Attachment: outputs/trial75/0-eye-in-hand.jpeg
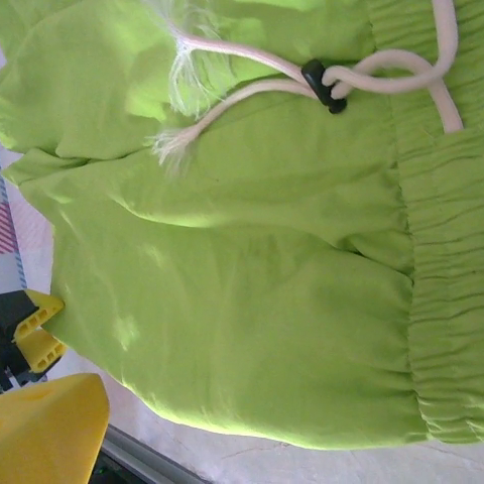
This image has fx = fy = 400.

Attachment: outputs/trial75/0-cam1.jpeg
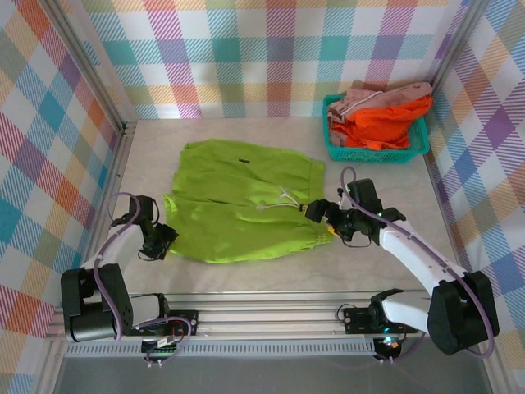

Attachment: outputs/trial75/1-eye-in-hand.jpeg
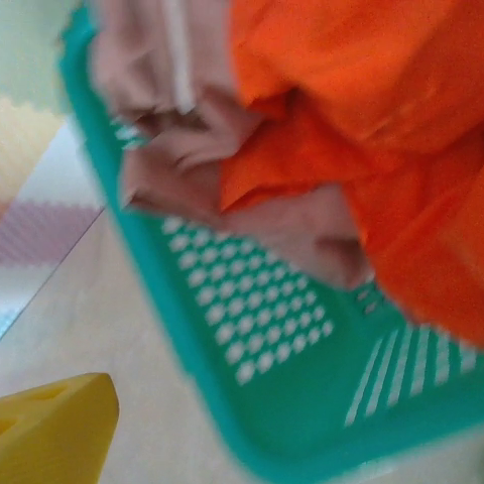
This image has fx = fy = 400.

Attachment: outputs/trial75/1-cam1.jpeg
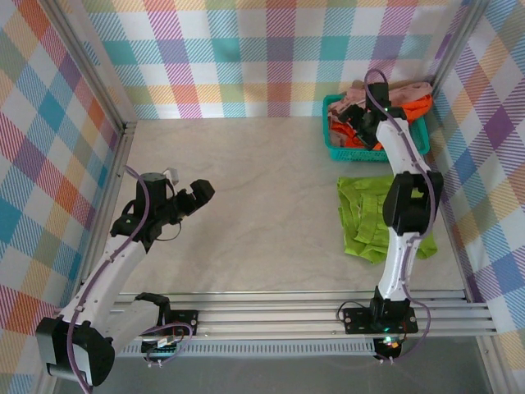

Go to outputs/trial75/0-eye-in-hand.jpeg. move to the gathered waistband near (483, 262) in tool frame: Right by 0.060m, up by 0.009m, forward by 0.047m.
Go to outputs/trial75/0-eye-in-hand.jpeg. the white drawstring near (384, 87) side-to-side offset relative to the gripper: Right by 0.030m.
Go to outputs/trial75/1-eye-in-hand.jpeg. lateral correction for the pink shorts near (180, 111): Left by 0.057m.
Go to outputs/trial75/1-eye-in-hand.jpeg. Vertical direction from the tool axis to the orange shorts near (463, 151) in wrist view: Up.
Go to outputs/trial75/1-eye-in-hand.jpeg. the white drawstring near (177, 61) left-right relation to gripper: Left.
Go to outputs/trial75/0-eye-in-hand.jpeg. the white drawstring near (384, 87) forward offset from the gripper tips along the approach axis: 0.088m.
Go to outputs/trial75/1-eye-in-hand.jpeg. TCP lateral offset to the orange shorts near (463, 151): Right by 0.073m.
